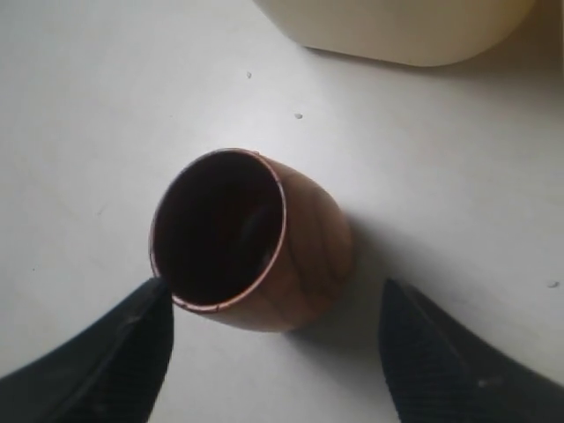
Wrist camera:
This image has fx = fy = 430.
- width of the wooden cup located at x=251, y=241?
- 0.088 meters
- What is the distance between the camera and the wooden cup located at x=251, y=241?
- 0.235 meters
